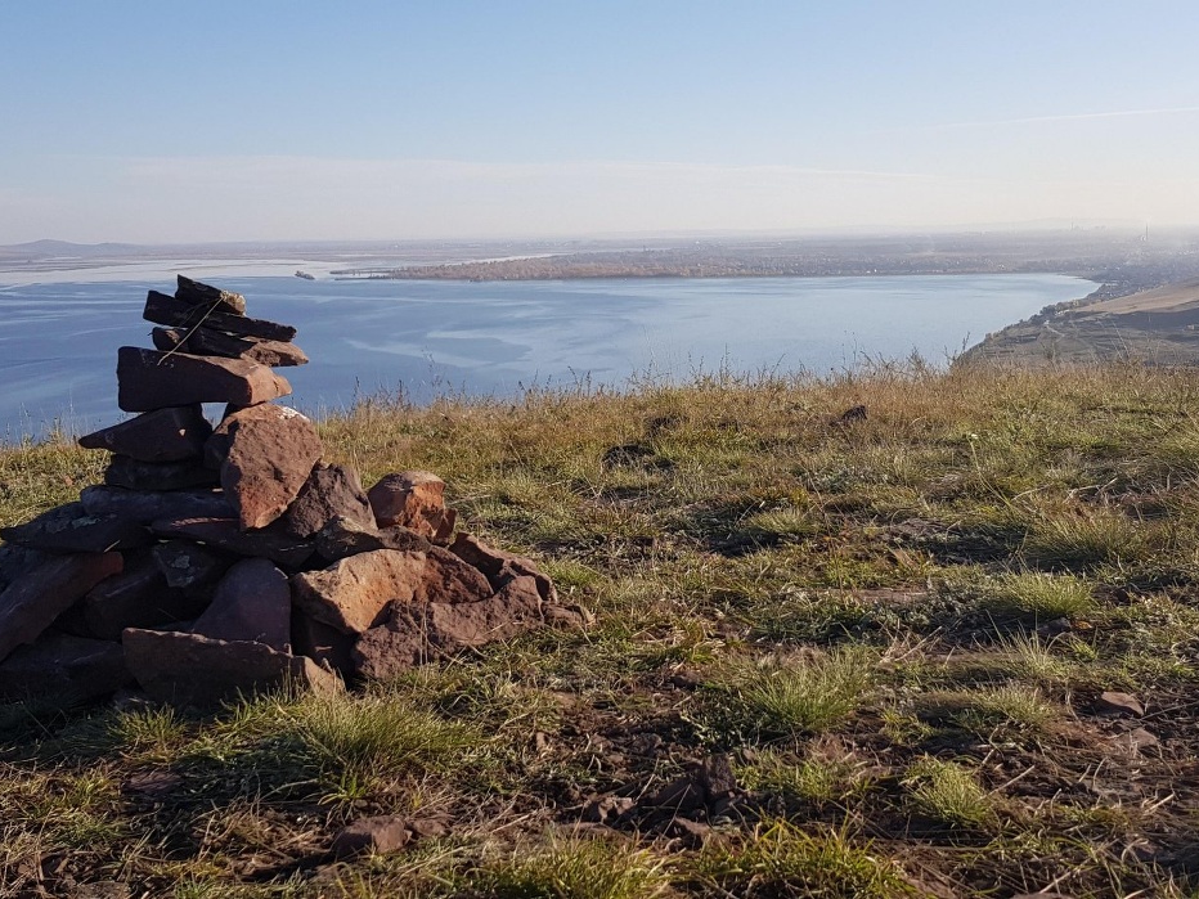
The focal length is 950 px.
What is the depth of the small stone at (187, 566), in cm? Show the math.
Opposite edges: (152, 549), (226, 570)
Real size ≈ 32.3 cm
Size in pixels = √((226 − 152)² + (570 − 549)²) = 77 px
Depth = focal length × real size / size in pixels = 950 × 32.3 / 77 = 398.5 cm
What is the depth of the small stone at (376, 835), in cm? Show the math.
Opposite edges: (332, 841), (411, 831)
Real size ≈ 22.0 cm
Size in pixels = √((411 − 332)² + (841 − 831)²) = 80 px
Depth = focal length × real size / size in pixels = 950 × 22.0 / 80 = 261.2 cm
